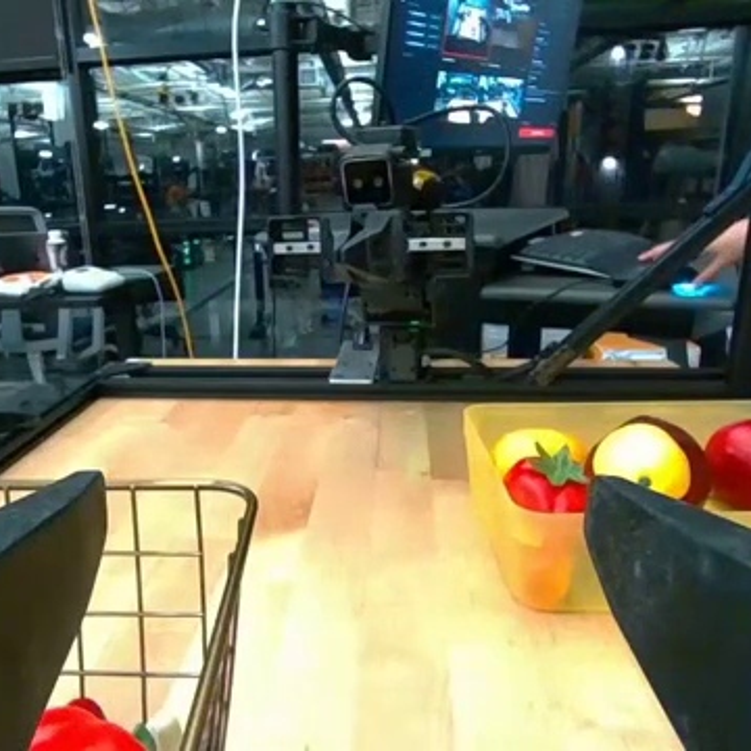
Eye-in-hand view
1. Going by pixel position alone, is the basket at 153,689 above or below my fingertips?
below
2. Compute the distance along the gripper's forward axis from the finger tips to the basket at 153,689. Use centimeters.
17.6 centimeters
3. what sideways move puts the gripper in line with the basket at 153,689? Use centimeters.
left: 8.3 centimeters
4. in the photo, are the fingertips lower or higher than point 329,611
higher
